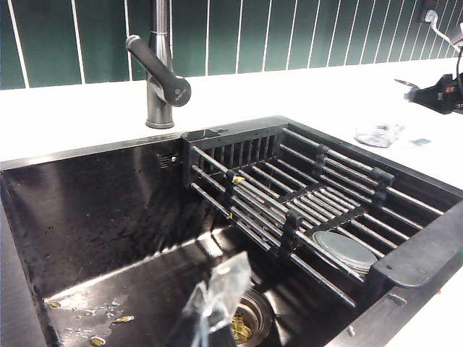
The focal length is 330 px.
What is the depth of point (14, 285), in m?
0.230
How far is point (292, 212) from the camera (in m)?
0.352
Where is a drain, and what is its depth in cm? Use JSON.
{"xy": [253, 319], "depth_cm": 47.4}
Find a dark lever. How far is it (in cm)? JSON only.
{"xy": [176, 87], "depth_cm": 45.5}
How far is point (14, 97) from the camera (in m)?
0.460
